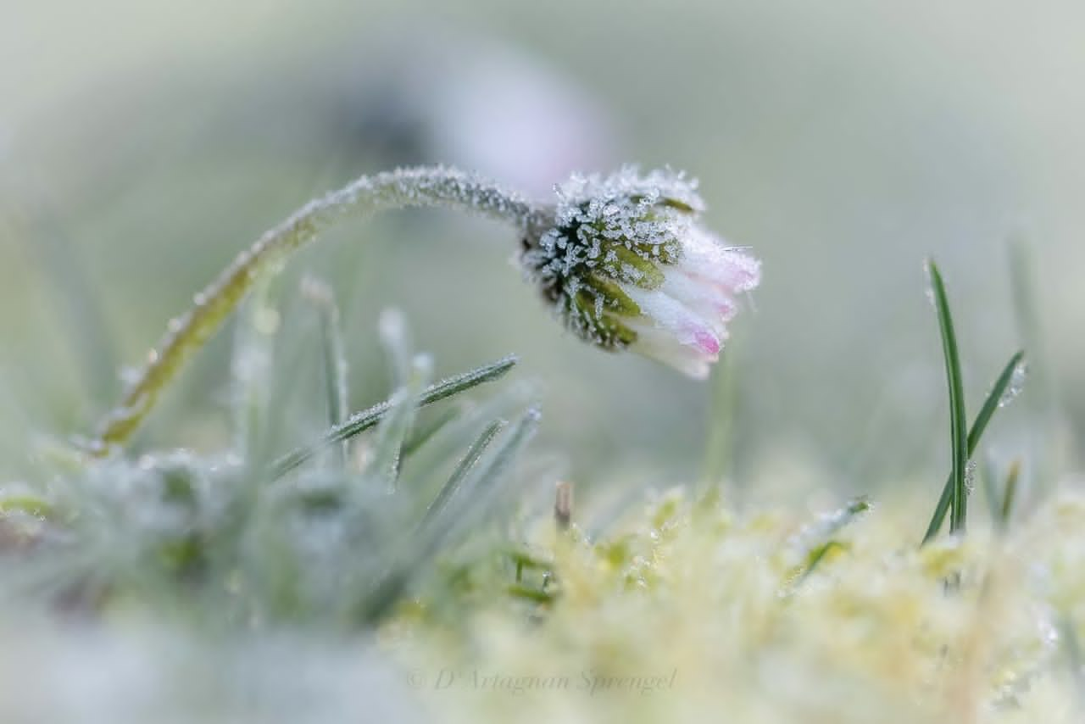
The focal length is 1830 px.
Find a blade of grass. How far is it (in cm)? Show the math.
Position in the image: (953, 401)
Edges: (931, 259), (964, 529)
Apparent size = √((964 - 931)² + (529 - 259)²) = 272 px
Physical size ≈ 1.8 cm
Distance from the camera = focal length × physical size / apparent size = 1830 × 1.8 / 272 = 12.1 cm
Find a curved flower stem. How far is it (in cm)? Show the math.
Position in the image: (278, 251)
Edges: (92, 446), (464, 173)
Apparent size = √((464 - 92)² + (446 - 173)²) = 461 px
Physical size ≈ 3.5 cm
Distance from the camera = focal length × physical size / apparent size = 1830 × 3.5 / 461 = 13.9 cm
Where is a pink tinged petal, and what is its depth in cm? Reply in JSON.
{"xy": [675, 332], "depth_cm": 13.4}
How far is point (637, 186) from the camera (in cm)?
13.7
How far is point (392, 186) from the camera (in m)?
0.136
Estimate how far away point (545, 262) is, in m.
0.140
